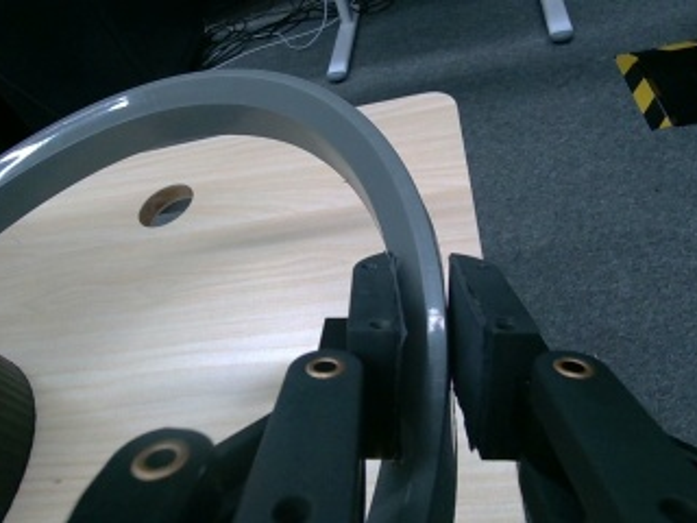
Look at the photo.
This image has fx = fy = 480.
**What is the distance between point x=430, y=125 and point x=184, y=314, measured point to point? [m]**
~0.23 metres

**Is point x=656, y=382 farther from the camera than point x=521, y=64, or is it the other way around?**
point x=521, y=64

**Find which of point x=199, y=66 and point x=617, y=27 lies farther from the camera.**
point x=199, y=66

**depth of point x=430, y=125
[m]**
~0.38 metres

**Next, the distance between point x=617, y=27 and point x=656, y=382. [m]**
~1.17 metres

